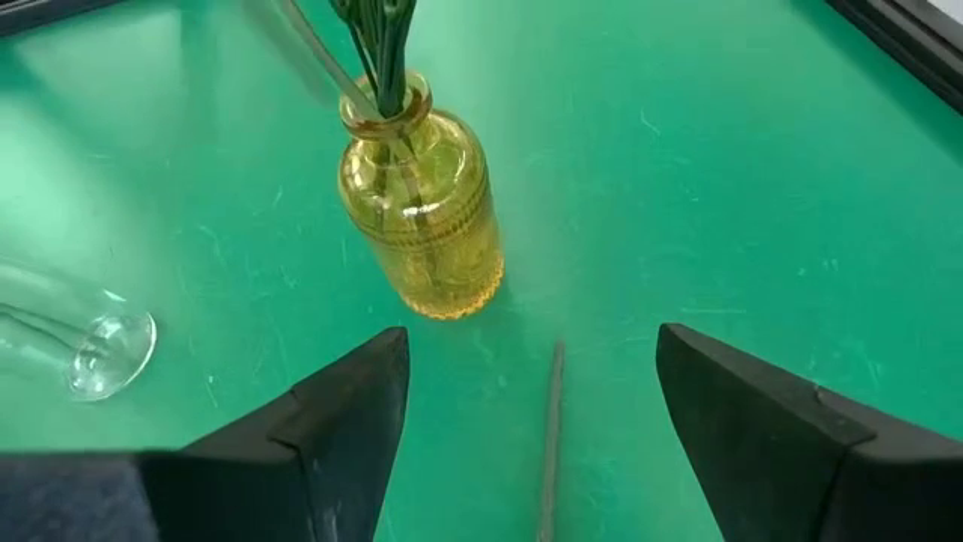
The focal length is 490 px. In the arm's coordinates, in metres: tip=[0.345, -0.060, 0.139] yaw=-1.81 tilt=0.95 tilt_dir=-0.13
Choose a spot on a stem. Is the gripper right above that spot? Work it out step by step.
Stem: pixel (549, 437)
Going straight down, the gripper lands at: (546, 472)
Gap right in the image ≈ 0.003 m
Gap up in the image ≈ 0.015 m
Image right, in the arm's axes = (cos(yaw), sin(yaw)) = (cos(-1.81), sin(-1.81)) = (-0.237, -0.972)
Image up, in the arm's axes = (-sin(yaw), cos(yaw)) = (0.972, -0.237)
Move = gap right · image right + gap up · image up = 0.003 · (-0.237, -0.972) + 0.015 · (0.972, -0.237) = (0.014, -0.006) m
New position = tip + move = (0.345, -0.060) + (0.014, -0.006) = (0.359, -0.066) m
Distance to move = √(0.014² + (-0.006)²) = 0.015 m
Lined up (within 0.02 m)? 0.015 < 0.02, so yes
